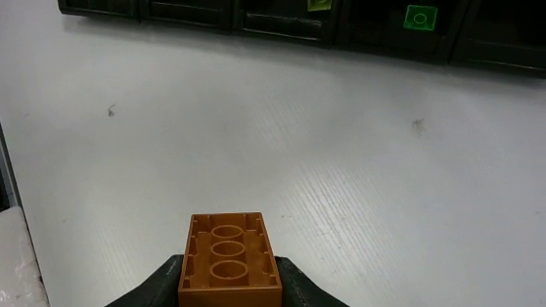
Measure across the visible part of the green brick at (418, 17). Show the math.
True size ~ 3.2 cm
Endpoints: (405, 16), (435, 19)
Size in pixels = sqrt((435 - 405)**2 + (19 - 16)**2) = 30 px
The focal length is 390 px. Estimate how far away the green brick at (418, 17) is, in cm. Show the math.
Depth = focal length * true size / size in pixels = 390 * 3.2 / 30 = 41.6 cm
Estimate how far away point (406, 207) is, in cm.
38.5
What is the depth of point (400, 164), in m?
0.400
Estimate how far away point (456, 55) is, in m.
0.395
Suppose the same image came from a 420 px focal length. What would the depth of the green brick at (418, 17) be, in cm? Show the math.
Depth = focal length * true size / size in pixels = 420 * 3.2 / 30 = 44.8 cm
